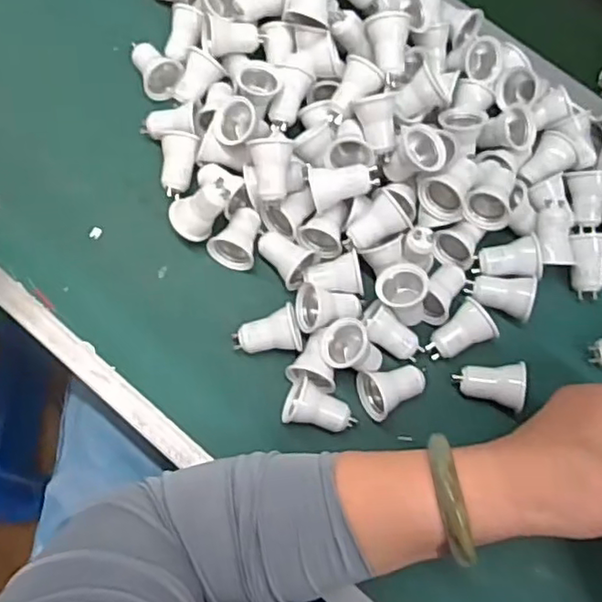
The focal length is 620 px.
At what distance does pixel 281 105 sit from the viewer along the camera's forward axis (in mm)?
462

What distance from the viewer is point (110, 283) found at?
1.473 feet

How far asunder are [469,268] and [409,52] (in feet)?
0.555

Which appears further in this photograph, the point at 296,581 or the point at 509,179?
the point at 509,179

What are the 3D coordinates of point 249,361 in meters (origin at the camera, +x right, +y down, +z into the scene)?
(-0.036, 0.042, 0.438)

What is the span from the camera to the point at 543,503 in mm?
325

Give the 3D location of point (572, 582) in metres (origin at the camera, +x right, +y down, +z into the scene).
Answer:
(0.175, 0.181, 0.409)

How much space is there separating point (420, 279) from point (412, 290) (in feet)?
0.036

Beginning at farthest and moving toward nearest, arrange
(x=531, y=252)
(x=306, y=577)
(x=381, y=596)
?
1. (x=531, y=252)
2. (x=381, y=596)
3. (x=306, y=577)

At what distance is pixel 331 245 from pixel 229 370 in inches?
4.55

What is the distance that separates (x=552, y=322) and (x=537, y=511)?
167 millimetres

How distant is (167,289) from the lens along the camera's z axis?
17.78 inches

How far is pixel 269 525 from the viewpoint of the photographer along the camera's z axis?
339 millimetres

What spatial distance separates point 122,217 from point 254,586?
27.0cm

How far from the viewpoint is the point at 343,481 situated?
0.346 metres

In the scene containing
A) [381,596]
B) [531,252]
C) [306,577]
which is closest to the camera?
[306,577]

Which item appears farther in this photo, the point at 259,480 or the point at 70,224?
the point at 70,224

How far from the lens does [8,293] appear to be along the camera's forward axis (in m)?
0.437

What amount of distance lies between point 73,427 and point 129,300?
19.1cm

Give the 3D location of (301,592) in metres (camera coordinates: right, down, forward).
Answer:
(0.000, 0.163, 0.350)

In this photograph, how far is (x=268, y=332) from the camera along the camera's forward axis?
1.375ft

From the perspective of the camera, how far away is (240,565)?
1.110ft

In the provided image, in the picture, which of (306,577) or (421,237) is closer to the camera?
(306,577)
